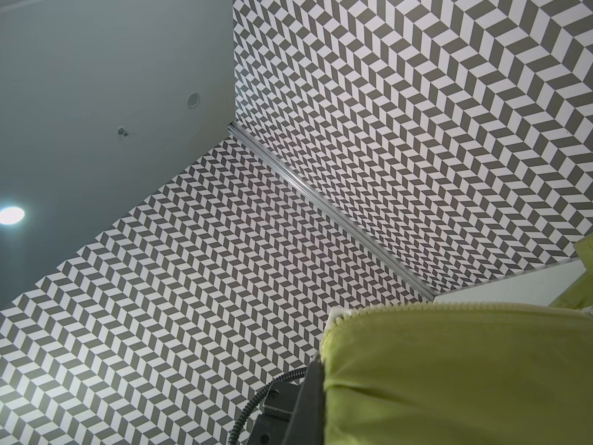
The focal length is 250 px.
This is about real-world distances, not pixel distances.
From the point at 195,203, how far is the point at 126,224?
208 millimetres

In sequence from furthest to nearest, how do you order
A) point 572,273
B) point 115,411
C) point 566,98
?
point 115,411
point 572,273
point 566,98

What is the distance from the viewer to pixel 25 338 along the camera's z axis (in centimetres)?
67.8

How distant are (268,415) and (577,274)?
71.8cm

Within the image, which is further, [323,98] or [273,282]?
[273,282]

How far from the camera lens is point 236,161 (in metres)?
0.96

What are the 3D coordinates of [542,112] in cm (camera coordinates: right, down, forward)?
(40.1, -16.9, 38.6)

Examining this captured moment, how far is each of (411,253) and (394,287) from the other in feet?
0.54

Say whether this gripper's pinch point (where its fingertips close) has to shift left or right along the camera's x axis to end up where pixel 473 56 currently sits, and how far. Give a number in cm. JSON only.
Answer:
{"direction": "right", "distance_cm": 28.7}

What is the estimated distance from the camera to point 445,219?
0.66 meters

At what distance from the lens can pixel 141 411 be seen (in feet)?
2.21

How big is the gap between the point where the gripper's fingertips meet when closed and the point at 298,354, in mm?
776

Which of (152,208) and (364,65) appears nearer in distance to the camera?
(364,65)

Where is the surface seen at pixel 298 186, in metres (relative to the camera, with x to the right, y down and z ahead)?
(0.013, -0.127, 0.955)

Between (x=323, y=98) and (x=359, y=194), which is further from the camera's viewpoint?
(x=359, y=194)

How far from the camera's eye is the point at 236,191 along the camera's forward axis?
926mm

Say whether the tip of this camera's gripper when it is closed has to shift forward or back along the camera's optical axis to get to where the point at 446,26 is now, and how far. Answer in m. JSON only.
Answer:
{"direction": "forward", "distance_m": 0.307}

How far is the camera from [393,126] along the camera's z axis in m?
0.58

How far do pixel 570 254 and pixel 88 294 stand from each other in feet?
3.98

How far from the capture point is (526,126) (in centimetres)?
41.2

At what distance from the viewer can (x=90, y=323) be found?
71.4 cm

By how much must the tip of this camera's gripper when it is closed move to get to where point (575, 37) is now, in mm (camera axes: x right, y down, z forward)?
(367, -287, 224)

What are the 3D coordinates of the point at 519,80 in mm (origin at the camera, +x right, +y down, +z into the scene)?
(355, -213, 381)

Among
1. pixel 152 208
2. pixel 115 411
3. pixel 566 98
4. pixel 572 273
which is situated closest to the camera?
pixel 566 98

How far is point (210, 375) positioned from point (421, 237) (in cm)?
74.3

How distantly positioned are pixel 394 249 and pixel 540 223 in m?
0.42

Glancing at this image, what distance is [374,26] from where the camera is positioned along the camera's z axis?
0.47m
